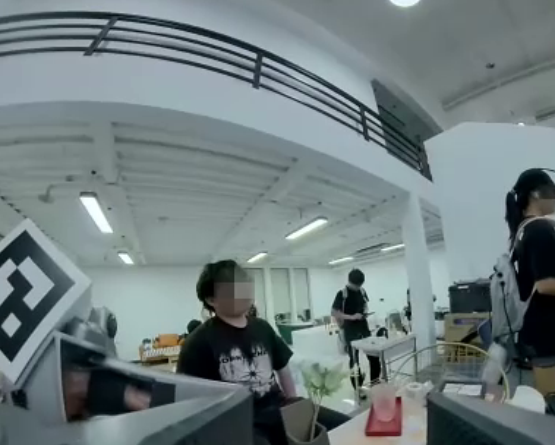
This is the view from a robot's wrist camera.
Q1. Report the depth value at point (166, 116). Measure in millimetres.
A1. ~1574 mm

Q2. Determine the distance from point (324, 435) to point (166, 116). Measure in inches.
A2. ~76.7 in

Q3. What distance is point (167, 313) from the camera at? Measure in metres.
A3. ~5.369 m

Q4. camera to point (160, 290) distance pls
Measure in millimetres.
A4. ~5533 mm

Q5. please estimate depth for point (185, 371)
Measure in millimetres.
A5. ~751 mm

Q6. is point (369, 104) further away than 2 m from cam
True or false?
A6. True

